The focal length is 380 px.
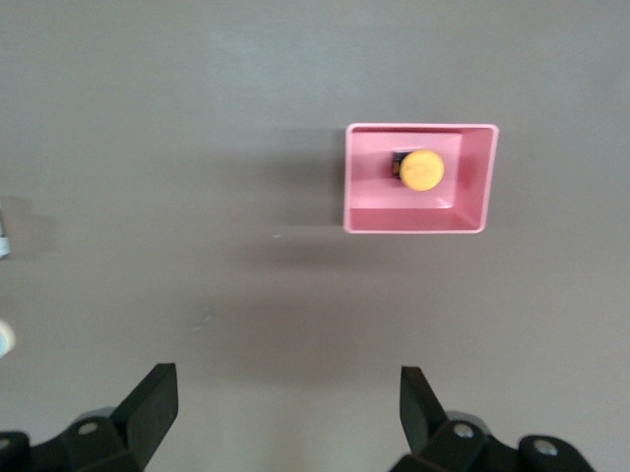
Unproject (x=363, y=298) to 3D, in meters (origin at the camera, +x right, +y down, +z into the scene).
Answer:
(0.059, 0.078, 0.488)

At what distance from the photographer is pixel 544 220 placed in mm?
462

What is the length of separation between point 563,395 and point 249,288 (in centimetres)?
47.3

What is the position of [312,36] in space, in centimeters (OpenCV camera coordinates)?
(-0.5, -21.0, 39.5)

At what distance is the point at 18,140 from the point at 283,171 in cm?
29.5

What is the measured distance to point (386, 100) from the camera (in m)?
0.416

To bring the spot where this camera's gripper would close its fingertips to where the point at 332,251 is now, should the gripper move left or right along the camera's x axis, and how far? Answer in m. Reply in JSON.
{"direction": "right", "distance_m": 0.029}

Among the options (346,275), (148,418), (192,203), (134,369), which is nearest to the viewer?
(148,418)

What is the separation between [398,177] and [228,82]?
0.685 feet

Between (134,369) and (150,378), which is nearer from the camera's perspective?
(150,378)

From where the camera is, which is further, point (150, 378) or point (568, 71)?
point (568, 71)

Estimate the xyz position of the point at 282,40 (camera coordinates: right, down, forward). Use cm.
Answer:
(-3.7, -20.6, 39.6)

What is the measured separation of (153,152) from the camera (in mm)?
427

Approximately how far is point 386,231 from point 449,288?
0.153m

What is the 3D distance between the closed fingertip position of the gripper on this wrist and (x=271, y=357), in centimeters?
36.6

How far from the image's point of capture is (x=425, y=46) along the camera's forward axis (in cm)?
40.0

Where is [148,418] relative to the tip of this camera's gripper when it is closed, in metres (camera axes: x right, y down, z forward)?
(-0.045, -0.001, -0.040)

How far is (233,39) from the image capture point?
1.293 ft

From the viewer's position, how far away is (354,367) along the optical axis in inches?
20.43

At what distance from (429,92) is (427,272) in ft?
0.700

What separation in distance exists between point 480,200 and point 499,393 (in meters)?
0.313

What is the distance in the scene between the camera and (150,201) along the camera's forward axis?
44.3 centimetres

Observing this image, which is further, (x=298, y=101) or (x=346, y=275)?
(x=346, y=275)

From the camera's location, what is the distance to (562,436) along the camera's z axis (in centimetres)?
56.4

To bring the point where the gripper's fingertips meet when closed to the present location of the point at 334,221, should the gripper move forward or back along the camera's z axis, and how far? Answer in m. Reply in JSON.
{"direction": "forward", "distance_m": 0.293}

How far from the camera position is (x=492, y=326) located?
50.5cm

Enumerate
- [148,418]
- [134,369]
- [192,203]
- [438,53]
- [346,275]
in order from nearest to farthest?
1. [148,418]
2. [438,53]
3. [192,203]
4. [346,275]
5. [134,369]
